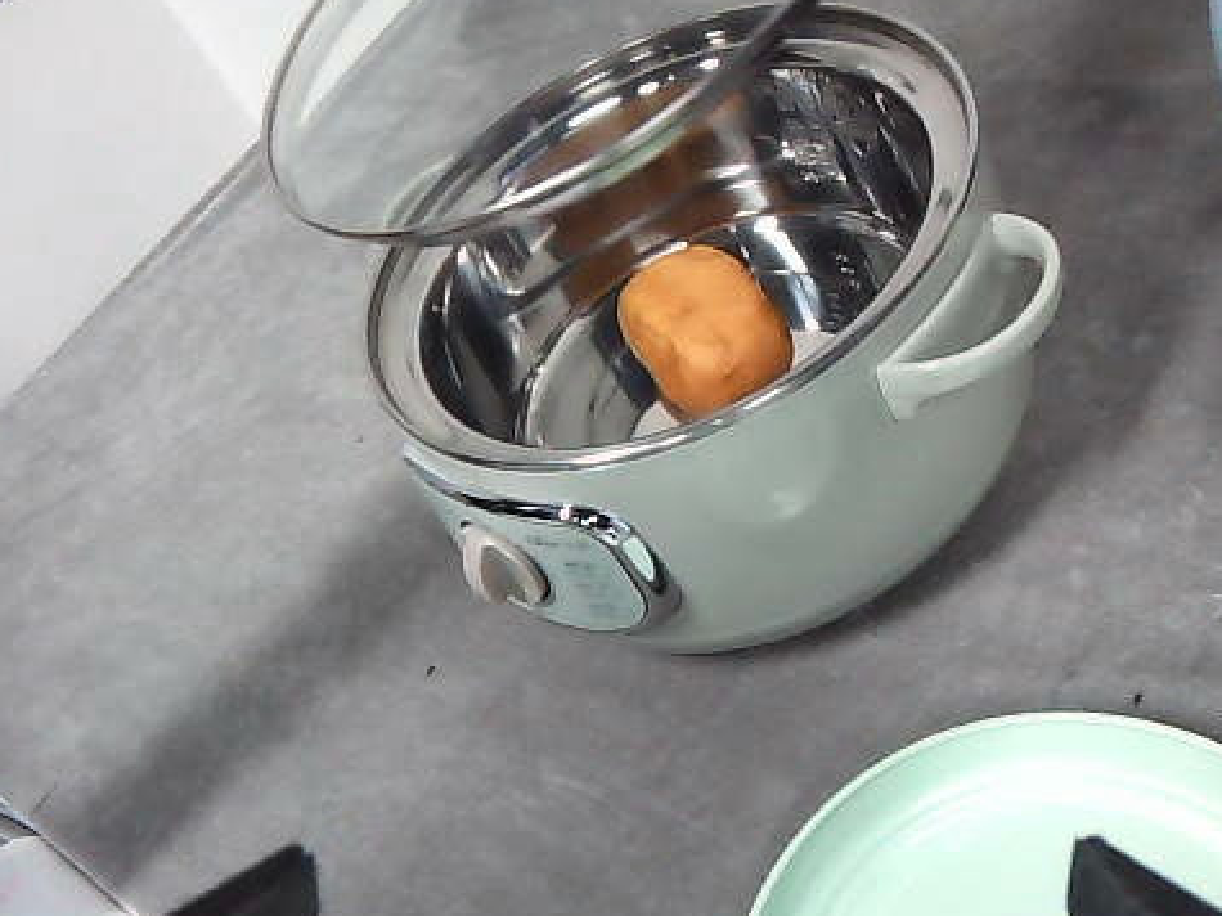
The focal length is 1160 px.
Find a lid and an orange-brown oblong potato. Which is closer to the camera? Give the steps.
Lid: pixel (400, 78), depth ≈ 87.3 cm
Orange-brown oblong potato: pixel (703, 328), depth ≈ 44.3 cm
Compare the depths: 44.3 < 87.3
Closer to the camera: orange-brown oblong potato
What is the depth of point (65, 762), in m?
0.582
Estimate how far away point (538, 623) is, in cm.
52.0
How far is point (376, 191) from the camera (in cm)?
79.0
